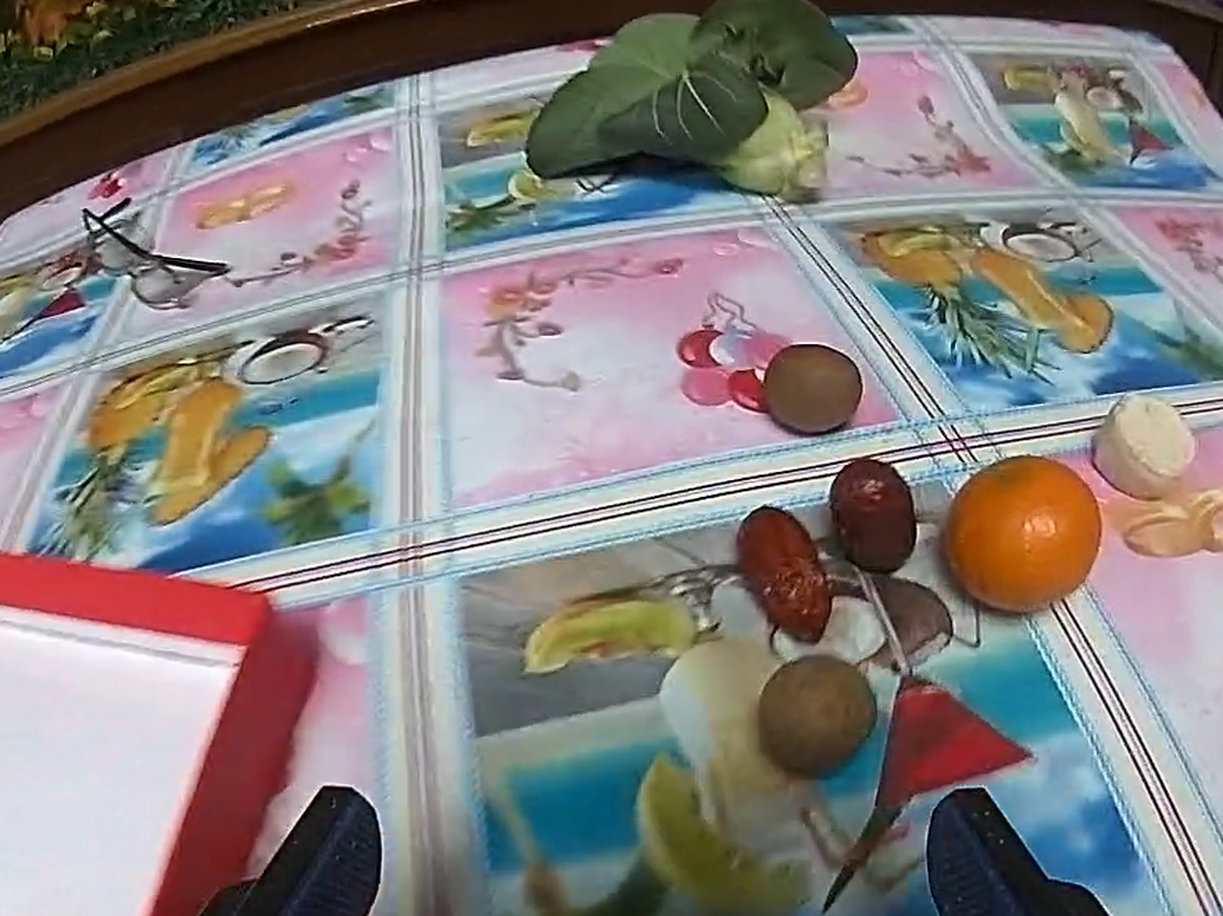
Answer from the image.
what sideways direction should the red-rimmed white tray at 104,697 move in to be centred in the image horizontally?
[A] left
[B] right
B
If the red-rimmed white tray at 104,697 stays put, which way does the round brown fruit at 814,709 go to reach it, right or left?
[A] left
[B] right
A
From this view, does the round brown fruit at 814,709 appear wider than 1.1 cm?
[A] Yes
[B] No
A
